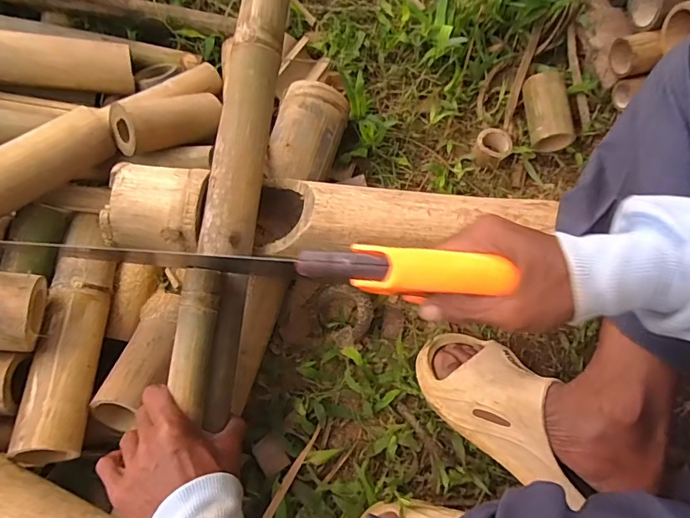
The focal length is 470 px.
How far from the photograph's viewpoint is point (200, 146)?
1.858 ft

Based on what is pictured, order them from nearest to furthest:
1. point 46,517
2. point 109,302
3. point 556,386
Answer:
point 46,517 < point 556,386 < point 109,302

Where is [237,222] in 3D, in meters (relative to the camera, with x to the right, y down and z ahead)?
(-0.104, -0.035, 0.452)

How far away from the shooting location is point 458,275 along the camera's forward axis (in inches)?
11.99

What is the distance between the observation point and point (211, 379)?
42.6cm

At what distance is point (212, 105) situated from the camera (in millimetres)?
586

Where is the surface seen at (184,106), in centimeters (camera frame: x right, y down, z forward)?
(-19.0, -18.1, 55.3)

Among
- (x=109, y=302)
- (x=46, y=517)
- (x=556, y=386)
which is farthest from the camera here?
(x=109, y=302)

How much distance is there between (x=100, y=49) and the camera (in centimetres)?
58.7

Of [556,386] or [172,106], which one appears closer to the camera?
[556,386]

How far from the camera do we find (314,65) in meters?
0.683

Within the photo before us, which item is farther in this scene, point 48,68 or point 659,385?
point 48,68

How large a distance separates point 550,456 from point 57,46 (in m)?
0.722

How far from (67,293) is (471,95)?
1.918ft

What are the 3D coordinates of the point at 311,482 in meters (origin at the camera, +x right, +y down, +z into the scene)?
(-0.038, 0.249, 0.521)

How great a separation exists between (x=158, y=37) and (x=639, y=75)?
66.1 centimetres

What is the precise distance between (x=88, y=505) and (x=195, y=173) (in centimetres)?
32.2

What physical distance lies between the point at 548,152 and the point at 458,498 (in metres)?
0.469

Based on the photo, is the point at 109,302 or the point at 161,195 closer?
the point at 161,195

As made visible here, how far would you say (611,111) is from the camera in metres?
0.659

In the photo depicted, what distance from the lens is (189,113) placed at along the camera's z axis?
55.5 centimetres

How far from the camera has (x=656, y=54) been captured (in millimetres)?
592

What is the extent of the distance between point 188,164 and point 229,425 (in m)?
0.306
